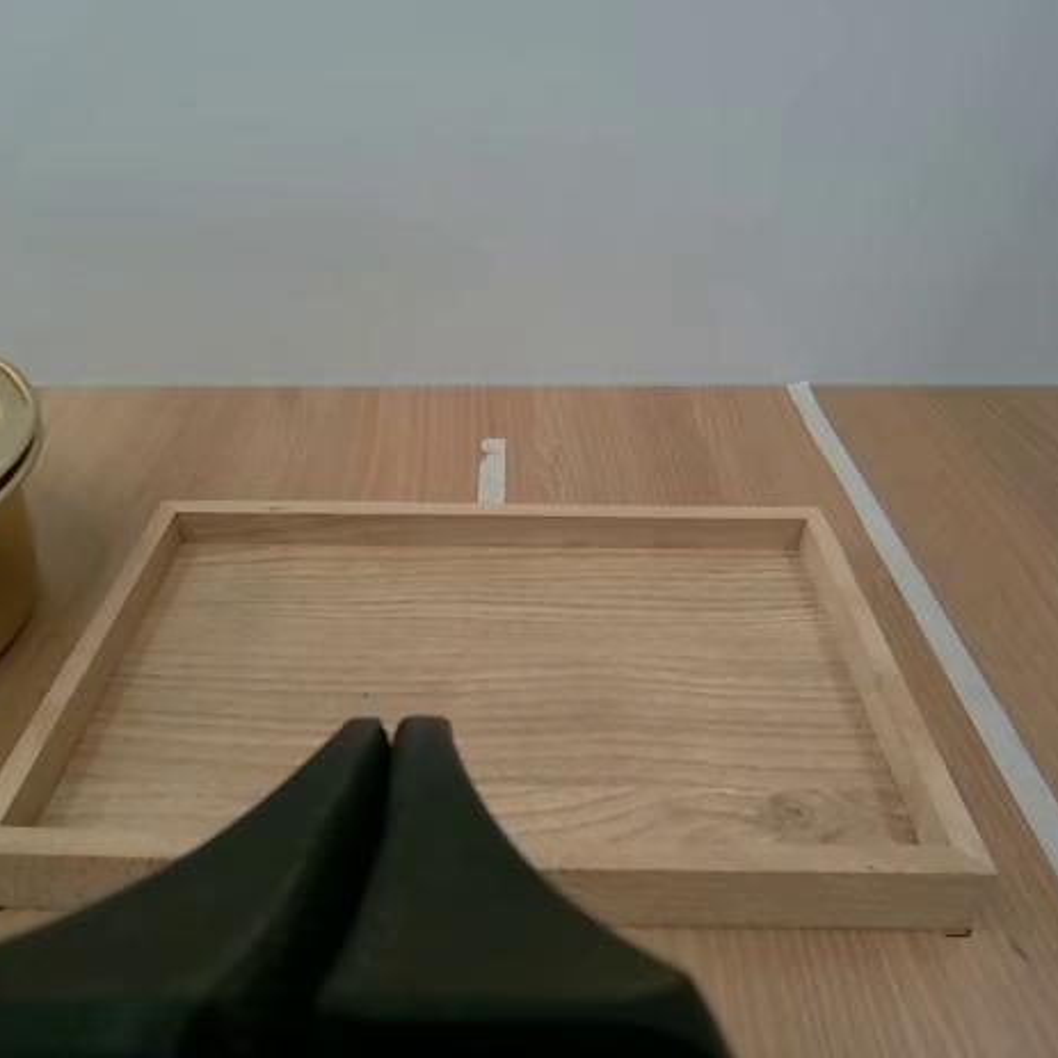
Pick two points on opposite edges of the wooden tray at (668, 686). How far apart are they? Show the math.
Actual size ≈ 25.7 cm
Edge pixels: (42, 705), (921, 720)
Apparent size = √((921 − 42)² + (720 − 705)²) = 879 px
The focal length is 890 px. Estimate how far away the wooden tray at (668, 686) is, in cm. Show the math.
Distance = focal length × actual size / apparent size = 890 × 25.7 / 879 = 26.0 cm
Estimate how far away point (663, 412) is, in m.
0.452
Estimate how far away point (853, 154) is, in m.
0.406
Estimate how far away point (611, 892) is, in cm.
22.1
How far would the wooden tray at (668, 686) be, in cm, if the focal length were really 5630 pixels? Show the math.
Distance = focal length × actual size / apparent size = 5630 × 25.7 / 879 = 164.6 cm
